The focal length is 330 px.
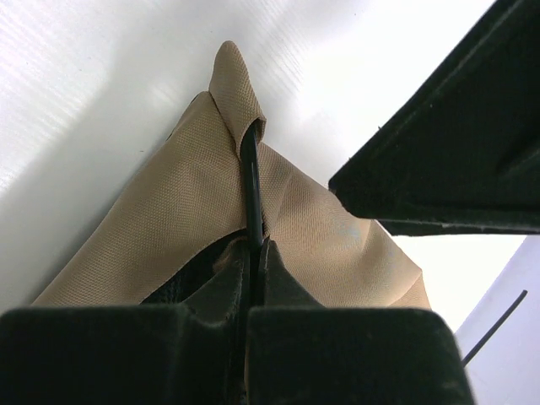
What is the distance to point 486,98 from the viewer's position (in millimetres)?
67

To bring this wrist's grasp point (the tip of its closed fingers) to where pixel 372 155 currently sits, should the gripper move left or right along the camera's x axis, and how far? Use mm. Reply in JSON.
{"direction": "right", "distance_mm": 30}

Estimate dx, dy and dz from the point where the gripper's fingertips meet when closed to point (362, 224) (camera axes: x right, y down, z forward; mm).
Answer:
(61, -8, 53)

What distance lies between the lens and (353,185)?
3.31 inches

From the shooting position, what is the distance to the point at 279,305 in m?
0.078

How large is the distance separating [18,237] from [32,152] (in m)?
0.054

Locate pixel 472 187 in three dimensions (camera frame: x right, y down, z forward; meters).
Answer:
(0.043, -0.004, 0.071)

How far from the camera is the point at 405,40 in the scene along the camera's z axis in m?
0.290

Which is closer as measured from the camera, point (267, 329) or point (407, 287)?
point (267, 329)

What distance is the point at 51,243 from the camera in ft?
0.684

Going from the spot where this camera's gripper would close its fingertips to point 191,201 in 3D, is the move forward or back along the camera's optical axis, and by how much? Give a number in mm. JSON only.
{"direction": "back", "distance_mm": 24}

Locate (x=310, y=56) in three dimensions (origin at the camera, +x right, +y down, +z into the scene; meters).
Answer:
(0.029, -0.112, 0.251)

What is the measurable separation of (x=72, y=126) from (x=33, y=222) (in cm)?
6.4

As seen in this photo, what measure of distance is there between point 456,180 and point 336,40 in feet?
0.730

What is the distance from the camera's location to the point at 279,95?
251 millimetres

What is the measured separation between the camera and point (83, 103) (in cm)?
19.1

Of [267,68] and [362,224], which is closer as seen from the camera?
[362,224]

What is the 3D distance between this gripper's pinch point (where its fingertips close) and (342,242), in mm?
59

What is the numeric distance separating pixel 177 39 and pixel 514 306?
64.8cm

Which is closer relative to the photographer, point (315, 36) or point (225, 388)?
point (225, 388)

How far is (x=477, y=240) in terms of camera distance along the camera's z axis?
49.3 cm

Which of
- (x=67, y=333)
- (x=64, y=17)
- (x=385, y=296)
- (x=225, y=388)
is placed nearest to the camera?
(x=67, y=333)

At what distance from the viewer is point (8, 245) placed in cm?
19.7

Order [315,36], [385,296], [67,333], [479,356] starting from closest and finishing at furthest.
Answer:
[67,333], [385,296], [315,36], [479,356]

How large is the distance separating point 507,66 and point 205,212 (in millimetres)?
100

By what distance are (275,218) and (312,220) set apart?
0.027 metres

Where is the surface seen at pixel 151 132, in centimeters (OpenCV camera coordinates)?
(-7.9, -4.6, 21.5)
